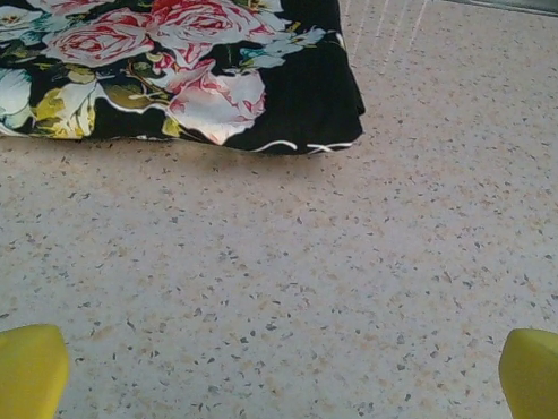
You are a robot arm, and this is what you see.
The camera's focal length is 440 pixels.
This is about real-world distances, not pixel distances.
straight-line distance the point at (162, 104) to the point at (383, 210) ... 0.122 metres
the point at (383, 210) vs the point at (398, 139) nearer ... the point at (383, 210)
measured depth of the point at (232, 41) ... 0.250 metres
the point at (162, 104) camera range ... 0.210 metres
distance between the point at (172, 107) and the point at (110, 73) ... 0.038 metres
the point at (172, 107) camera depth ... 0.212 metres
